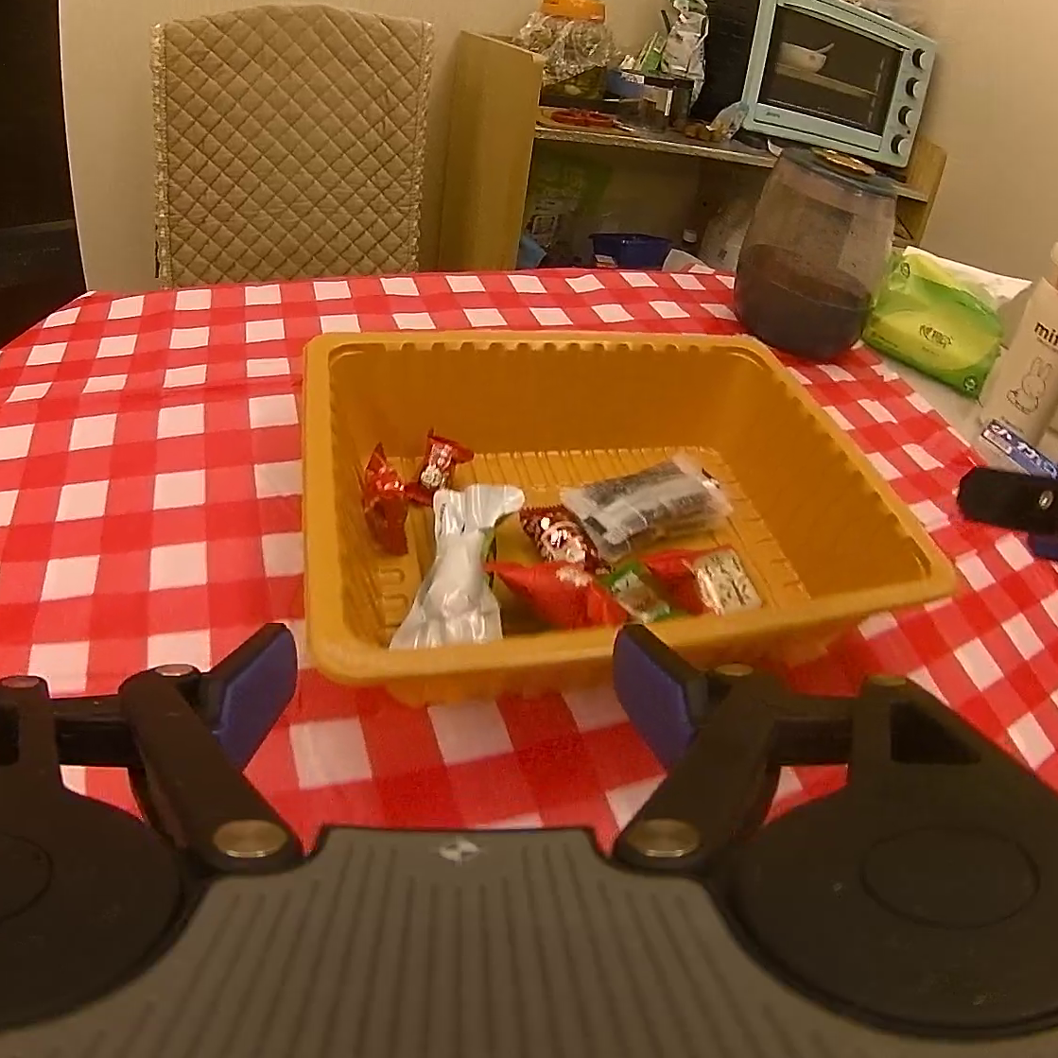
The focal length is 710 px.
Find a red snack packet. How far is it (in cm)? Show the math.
Pixel: (441, 453)
Opposite edges: (425, 505), (453, 440)
Apparent size = sqrt((453 - 425)**2 + (505 - 440)**2) = 71 px
Physical size ~ 3.6 cm
Depth = focal length * physical size / apparent size = 710 * 3.6 / 71 = 36.0 cm
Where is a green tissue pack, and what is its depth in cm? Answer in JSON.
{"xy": [935, 317], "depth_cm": 53.5}
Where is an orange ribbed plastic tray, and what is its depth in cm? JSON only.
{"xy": [551, 410], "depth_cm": 38.9}
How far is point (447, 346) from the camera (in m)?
0.36
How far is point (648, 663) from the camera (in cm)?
11.5
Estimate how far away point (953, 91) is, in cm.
97.4
